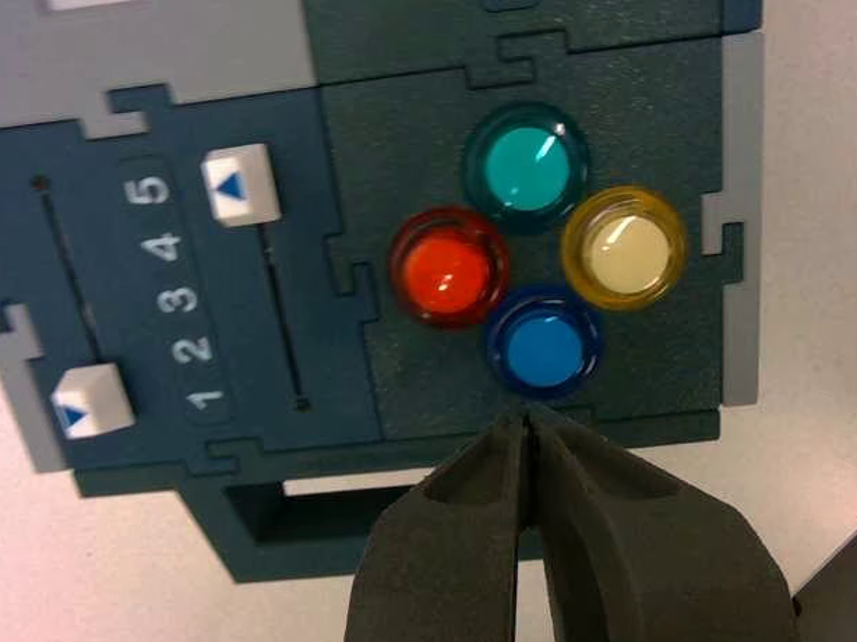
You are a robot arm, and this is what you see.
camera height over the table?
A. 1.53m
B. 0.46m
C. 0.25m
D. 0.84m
C

